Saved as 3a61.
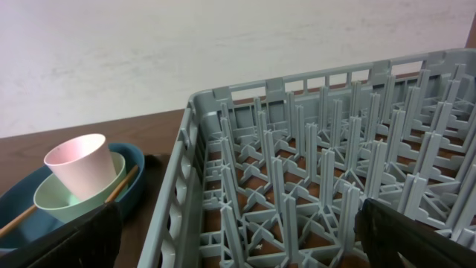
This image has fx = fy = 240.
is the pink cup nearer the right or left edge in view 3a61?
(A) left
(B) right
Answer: (A) left
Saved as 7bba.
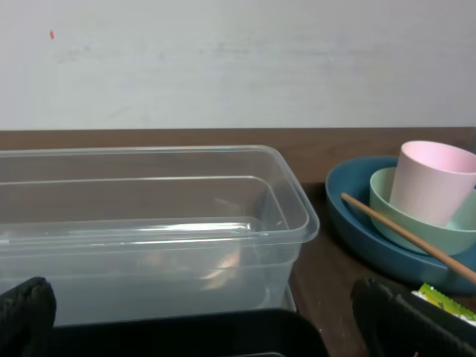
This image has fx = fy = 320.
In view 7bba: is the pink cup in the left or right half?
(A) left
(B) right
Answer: (B) right
